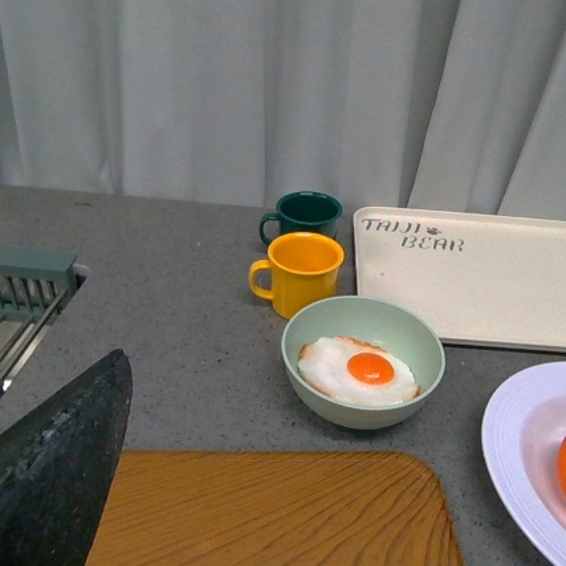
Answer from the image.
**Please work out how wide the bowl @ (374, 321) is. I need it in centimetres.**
13.2

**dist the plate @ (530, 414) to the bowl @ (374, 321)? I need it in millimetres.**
152

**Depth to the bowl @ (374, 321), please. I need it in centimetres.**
49.2

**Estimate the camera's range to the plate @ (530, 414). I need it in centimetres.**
42.8

